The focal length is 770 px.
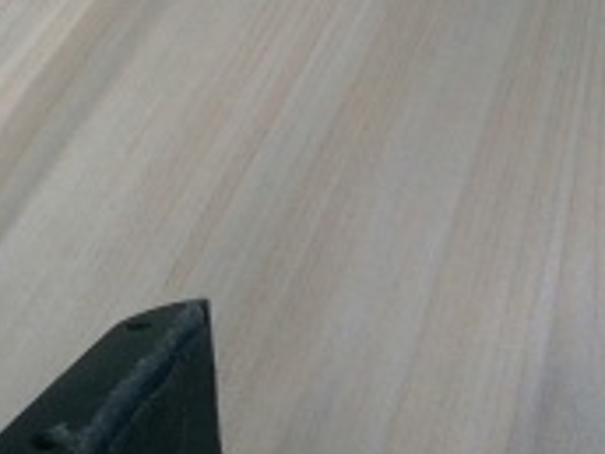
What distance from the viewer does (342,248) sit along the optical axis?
0.148 metres

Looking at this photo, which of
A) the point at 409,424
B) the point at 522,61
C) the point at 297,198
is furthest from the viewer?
the point at 522,61

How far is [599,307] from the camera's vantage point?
14.1 centimetres

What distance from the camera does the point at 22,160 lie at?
0.156 meters

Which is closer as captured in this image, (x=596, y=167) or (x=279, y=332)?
(x=279, y=332)

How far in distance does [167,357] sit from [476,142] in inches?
4.01

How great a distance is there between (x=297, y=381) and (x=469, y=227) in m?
0.047

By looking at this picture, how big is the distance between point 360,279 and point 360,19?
0.068 metres

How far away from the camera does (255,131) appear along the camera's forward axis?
0.162 m

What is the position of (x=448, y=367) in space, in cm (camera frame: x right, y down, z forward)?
(2.6, 2.5, 13.4)

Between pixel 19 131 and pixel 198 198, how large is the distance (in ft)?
0.123

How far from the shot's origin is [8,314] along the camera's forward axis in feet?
0.457

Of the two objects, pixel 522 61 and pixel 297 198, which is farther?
pixel 522 61

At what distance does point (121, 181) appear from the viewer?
15.4 cm

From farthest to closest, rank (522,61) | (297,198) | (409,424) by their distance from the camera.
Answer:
(522,61)
(297,198)
(409,424)

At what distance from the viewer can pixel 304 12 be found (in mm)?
180

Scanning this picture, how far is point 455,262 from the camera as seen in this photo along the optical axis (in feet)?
0.480

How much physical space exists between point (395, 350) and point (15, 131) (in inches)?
3.35

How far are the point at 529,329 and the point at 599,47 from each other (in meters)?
0.079

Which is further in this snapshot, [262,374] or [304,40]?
[304,40]

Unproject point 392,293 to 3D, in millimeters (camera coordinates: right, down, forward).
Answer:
(17, 13, 143)

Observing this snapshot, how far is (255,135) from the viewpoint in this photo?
0.161 meters

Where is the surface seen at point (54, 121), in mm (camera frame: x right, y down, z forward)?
(-47, -20, 162)
